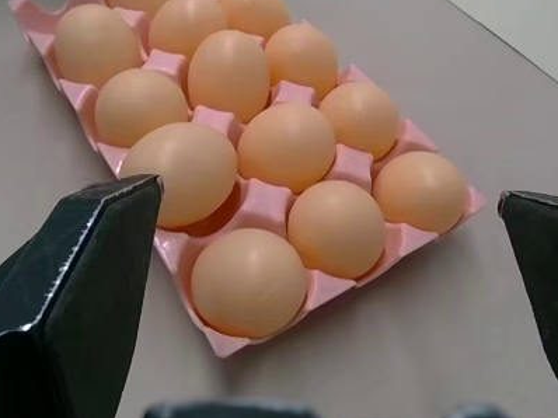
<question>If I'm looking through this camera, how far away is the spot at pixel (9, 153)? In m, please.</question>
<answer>I'd estimate 0.268m.</answer>
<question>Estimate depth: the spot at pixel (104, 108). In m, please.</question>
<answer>Maybe 0.238m.</answer>
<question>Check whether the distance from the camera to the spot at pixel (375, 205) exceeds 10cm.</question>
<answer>yes</answer>
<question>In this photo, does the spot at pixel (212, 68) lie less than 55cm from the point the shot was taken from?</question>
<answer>yes</answer>
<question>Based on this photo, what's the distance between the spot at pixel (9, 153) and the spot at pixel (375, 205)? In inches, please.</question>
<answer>About 7.0in, straight-line.</answer>
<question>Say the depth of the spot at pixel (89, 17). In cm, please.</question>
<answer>Around 26.4cm.</answer>
